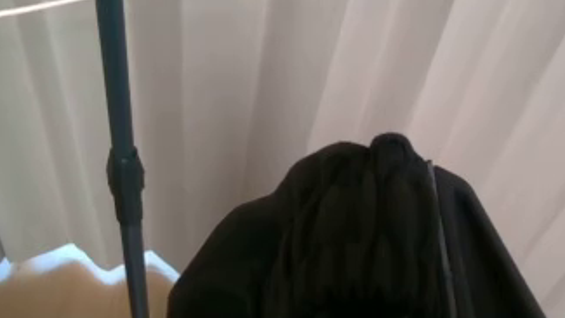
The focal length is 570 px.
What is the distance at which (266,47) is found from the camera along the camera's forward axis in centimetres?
97.8

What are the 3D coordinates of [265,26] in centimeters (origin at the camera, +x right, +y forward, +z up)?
(-2.5, 95.5, 21.3)

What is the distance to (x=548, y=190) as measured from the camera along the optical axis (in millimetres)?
1071

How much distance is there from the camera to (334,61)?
92.3 centimetres

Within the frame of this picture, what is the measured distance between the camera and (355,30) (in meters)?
0.884

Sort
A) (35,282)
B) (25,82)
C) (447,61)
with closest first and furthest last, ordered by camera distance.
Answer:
(447,61)
(25,82)
(35,282)

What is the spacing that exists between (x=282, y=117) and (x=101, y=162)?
1.192 feet

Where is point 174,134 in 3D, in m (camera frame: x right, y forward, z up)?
(-0.189, 1.064, 0.041)

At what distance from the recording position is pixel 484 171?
3.481 feet

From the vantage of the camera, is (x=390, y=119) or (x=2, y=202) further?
(x=2, y=202)

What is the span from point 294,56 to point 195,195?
1.240 ft

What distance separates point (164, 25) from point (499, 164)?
25.15 inches

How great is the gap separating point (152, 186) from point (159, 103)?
9.33 inches

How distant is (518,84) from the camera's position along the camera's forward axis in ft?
2.979

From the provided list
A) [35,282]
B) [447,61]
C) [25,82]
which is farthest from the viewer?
[35,282]

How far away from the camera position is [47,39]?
0.941 metres

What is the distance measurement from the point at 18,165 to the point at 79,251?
33.2cm

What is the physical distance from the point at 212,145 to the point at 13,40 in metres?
0.355

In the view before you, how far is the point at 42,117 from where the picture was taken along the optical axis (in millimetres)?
1113

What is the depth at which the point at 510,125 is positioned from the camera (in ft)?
3.184

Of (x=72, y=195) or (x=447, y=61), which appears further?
(x=72, y=195)

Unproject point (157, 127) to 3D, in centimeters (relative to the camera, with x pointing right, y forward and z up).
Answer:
(-22.2, 108.0, 5.4)

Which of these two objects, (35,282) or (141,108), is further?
(35,282)
